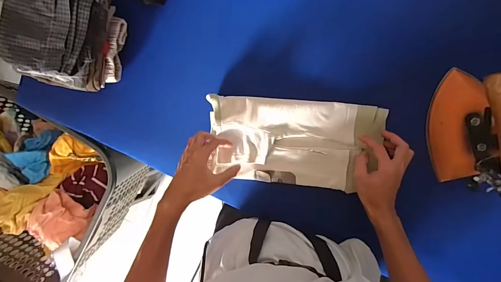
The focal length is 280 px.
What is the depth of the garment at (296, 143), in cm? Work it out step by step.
Edge pixels: (209, 123), (382, 141)
Real span ≈ 33.3 cm
Apparent span = √((382 − 209)² + (141 − 123)²) = 174 px
Distance = focal length × real span / apparent span = 280 × 33.3 / 174 = 53.6 cm
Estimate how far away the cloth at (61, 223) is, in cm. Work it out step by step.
Edge pixels: (70, 196), (46, 247)
Real span ≈ 14.7 cm
Apparent span = √((70 − 46)² + (247 − 196)²) = 56 px
Distance = focal length × real span / apparent span = 280 × 14.7 / 56 = 73.5 cm
